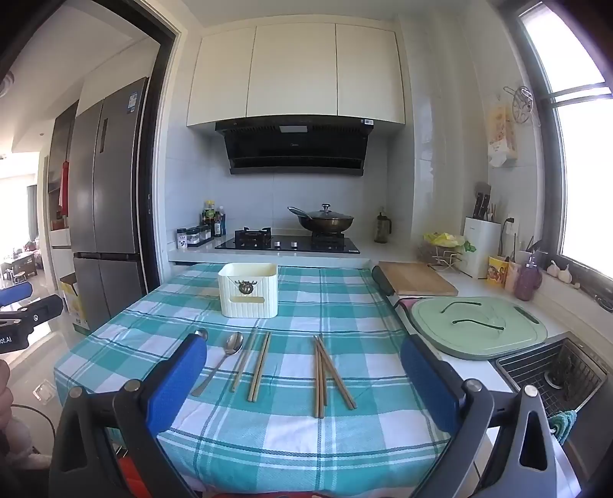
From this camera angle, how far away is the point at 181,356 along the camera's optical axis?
0.279ft

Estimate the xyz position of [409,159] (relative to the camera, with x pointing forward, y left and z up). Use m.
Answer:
(1.041, -0.550, 0.542)

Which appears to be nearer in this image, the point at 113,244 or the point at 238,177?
the point at 113,244

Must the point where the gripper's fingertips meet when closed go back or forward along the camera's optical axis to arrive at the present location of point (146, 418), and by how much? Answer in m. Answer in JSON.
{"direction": "back", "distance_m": 0.077}

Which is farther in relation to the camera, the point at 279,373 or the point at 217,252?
the point at 217,252

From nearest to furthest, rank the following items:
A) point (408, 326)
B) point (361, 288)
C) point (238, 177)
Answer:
1. point (408, 326)
2. point (361, 288)
3. point (238, 177)

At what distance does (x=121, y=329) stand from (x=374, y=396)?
0.644 metres

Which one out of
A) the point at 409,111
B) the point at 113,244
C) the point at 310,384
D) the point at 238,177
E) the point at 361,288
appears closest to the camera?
the point at 310,384

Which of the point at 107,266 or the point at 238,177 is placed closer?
the point at 107,266

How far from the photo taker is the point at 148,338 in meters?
0.479

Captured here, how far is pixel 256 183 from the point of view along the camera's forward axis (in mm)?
1525

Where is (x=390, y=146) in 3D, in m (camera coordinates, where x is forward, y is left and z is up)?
(1.328, -0.576, 0.776)

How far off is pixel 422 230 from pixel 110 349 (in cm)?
131.6

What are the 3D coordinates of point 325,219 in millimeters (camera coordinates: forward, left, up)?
(1177, -115, 231)

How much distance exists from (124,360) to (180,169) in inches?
42.94

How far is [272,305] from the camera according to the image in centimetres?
62.6

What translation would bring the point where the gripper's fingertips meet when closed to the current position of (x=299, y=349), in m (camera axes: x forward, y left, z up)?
(0.372, 0.007, -0.152)

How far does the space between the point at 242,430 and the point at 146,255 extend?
3.573 ft

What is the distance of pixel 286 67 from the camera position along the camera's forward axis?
96.8 cm

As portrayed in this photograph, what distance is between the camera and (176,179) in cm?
110.3

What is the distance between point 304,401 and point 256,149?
4.512ft

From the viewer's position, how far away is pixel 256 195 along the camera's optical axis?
155.0cm

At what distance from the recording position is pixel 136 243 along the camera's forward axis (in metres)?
1.031

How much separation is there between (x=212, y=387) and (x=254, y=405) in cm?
9.1

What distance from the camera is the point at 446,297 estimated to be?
0.583m

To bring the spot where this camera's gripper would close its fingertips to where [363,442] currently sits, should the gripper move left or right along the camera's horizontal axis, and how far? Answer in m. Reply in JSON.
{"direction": "right", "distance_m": 0.087}

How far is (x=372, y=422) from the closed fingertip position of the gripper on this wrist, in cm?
29.2
